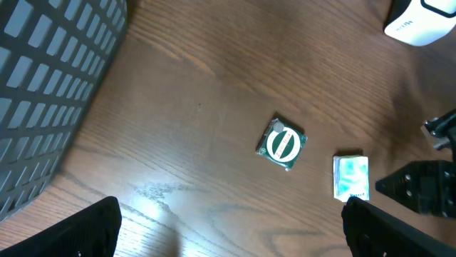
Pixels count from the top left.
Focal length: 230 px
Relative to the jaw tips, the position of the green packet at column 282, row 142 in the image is higher.
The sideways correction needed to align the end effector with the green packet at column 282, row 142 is 8.5cm right.
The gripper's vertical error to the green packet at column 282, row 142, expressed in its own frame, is 11.3cm down.
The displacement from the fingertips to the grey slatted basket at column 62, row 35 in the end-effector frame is 15.4cm left, 5.7cm up and 15.5cm forward.
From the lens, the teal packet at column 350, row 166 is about 39.5cm away.
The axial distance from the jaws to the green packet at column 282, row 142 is 25.9cm.
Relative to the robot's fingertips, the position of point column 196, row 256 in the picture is lower.
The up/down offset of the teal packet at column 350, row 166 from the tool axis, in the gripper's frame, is 16.0cm down.
